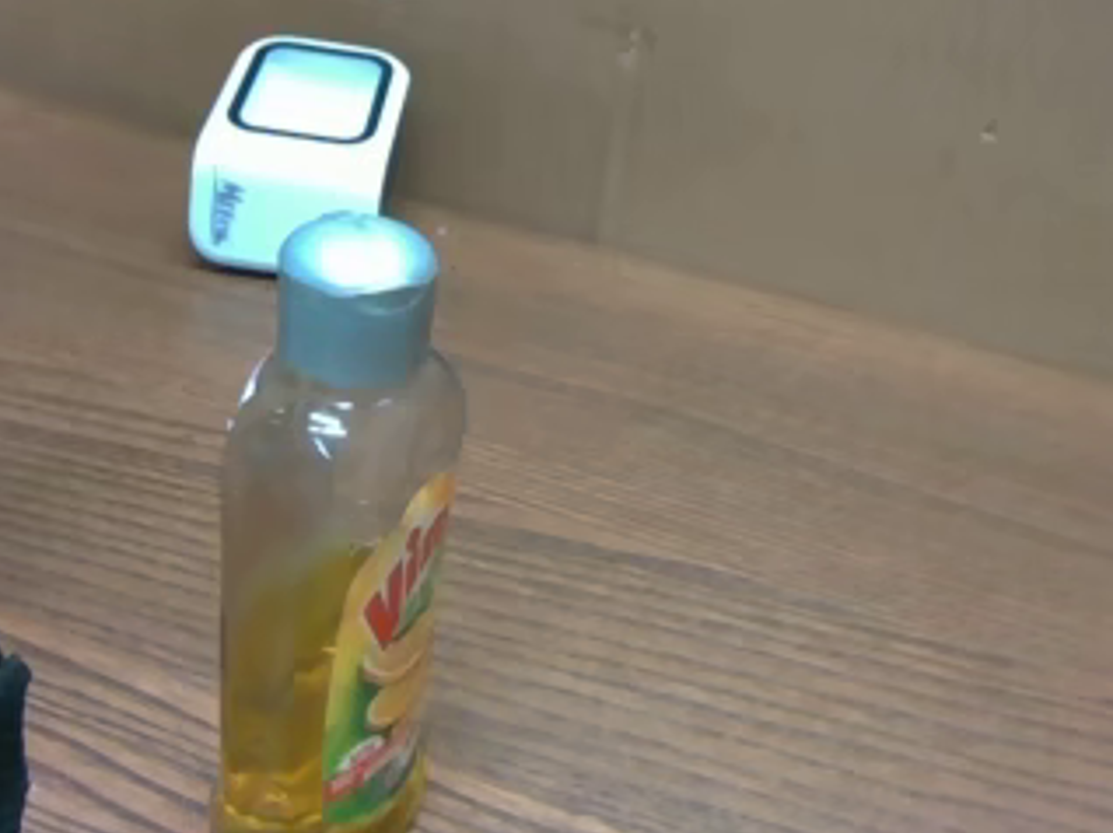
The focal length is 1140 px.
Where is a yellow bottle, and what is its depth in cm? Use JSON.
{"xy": [344, 435], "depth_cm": 22.2}
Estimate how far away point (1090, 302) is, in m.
0.599
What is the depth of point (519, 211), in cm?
67.0
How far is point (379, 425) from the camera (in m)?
0.224
